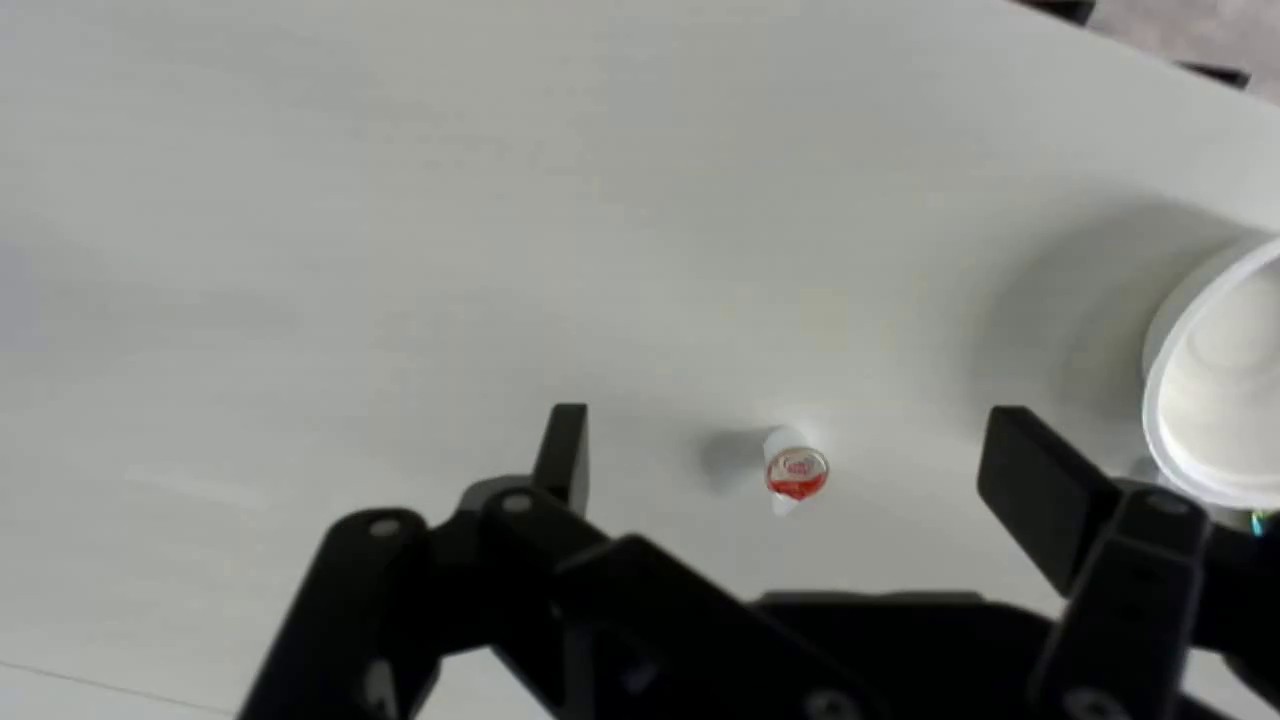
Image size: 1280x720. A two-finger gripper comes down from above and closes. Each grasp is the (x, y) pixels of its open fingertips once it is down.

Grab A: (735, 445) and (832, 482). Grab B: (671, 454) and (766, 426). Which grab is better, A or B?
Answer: A

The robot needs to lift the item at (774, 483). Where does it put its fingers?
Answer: [[744, 469], [841, 448]]

